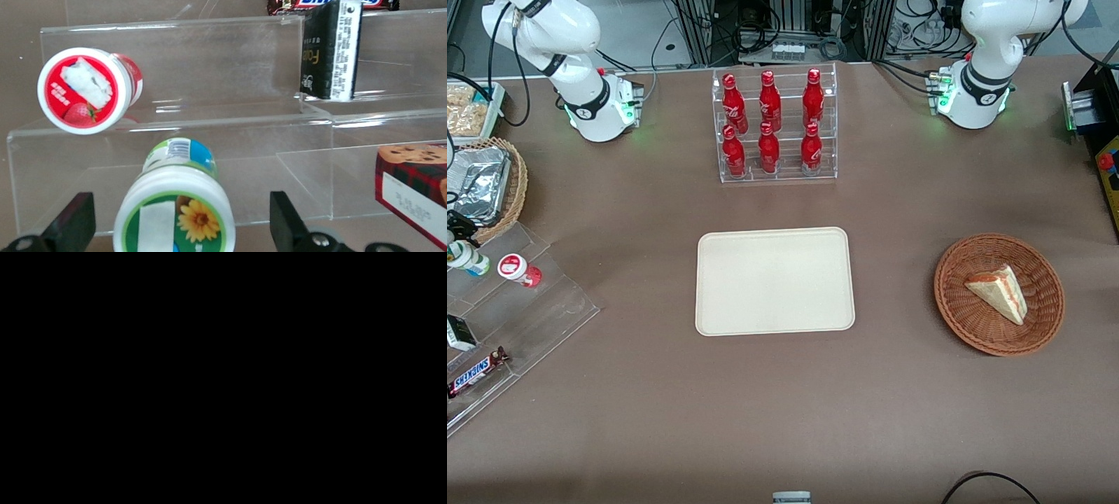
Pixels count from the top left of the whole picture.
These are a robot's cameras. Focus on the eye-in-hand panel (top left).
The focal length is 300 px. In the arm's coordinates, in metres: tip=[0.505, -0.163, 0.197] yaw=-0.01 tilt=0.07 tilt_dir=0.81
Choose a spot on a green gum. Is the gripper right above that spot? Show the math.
Green gum: pixel (176, 221)
Spot straight below the gripper: (183, 195)
Error right in the picture ≈ -0.003 m
Error up in the picture ≈ -0.001 m
Picture right, in the arm's axes = (cos(yaw), sin(yaw)) = (cos(-0.01), sin(-0.01)) = (1.000, -0.010)
Picture up, in the arm's axes = (-sin(yaw), cos(yaw)) = (0.010, 1.000)
Move = error right × picture right + error up × picture up = -0.003 × (1.000, -0.010) + (-0.001) × (0.010, 1.000) = (-0.003, -0.001) m
Goal = tip + move = (0.505, -0.163) + (-0.003, -0.001) = (0.502, -0.164) m
Distance to move = √((-0.003)² + (-0.001)²) = 0.003 m
Lined up (within 0.02 m)? 0.003 < 0.02, so yes
